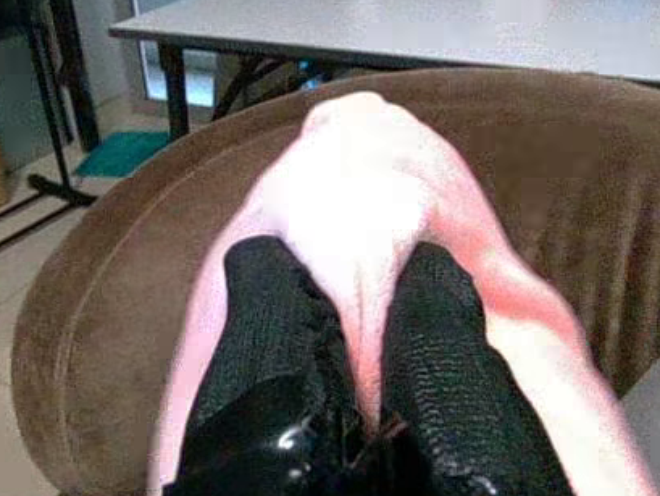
(1) I want the one farther from the camera, the surface at (643, 340) or the surface at (247, 117). Reply in plain English.
Solution: For the surface at (643, 340) versus the surface at (247, 117), the deeper object is the surface at (247, 117).
(2) From the camera's point of view, which is nearer: the surface at (141, 364) or the surface at (326, 330)? Reply in plain English.
Solution: Comparing the surface at (141, 364) and the surface at (326, 330), the smaller distance from the camera belongs to the surface at (326, 330).
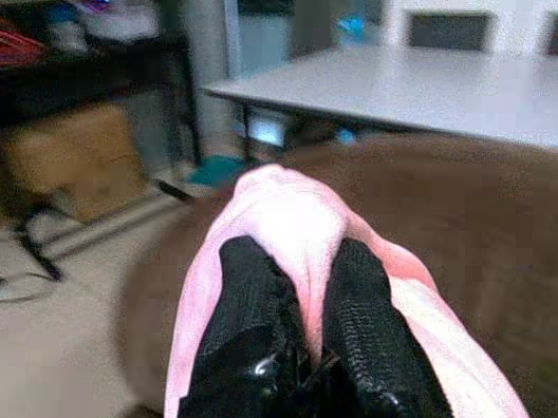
(3) I want the one farther from the camera, the surface at (376, 334) or the surface at (507, 328). Reply in plain English.
Solution: For the surface at (376, 334) versus the surface at (507, 328), the deeper object is the surface at (507, 328).
(4) From the camera's point of view, which is nearer: the surface at (148, 410) or the surface at (310, 239)? Reply in plain English.
Solution: Comparing the surface at (148, 410) and the surface at (310, 239), the smaller distance from the camera belongs to the surface at (310, 239).
